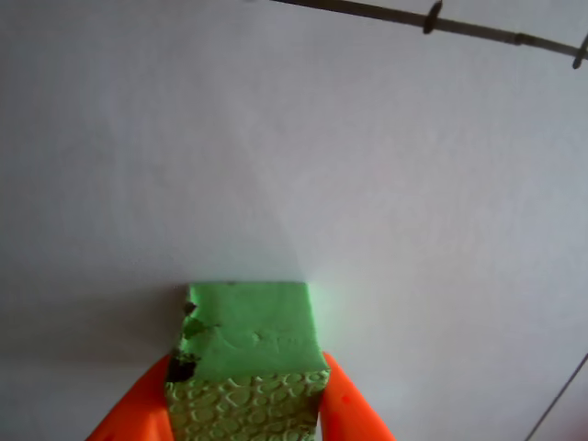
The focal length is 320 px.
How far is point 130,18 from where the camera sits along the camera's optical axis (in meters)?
0.064

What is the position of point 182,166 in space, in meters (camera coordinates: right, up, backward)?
(-0.027, 0.014, -0.079)

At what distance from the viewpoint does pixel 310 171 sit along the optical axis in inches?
3.29

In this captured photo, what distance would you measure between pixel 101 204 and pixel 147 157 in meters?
0.018

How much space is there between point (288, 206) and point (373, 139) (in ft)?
0.093

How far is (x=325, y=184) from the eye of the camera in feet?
0.281

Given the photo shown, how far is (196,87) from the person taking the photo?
0.071 m

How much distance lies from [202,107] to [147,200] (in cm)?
2.8

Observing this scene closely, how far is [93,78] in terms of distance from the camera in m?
0.068

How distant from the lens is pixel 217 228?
8.8cm

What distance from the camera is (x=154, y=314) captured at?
9.9 centimetres

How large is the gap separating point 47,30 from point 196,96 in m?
0.031

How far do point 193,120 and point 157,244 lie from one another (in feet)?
0.117

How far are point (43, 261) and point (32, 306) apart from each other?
0.057 ft

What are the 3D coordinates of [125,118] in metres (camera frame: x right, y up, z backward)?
(-0.038, 0.024, -0.073)

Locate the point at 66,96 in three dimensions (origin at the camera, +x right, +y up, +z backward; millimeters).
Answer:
(-49, 28, -69)

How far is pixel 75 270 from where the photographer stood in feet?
0.294

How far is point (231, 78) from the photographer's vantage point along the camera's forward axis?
7.1 centimetres
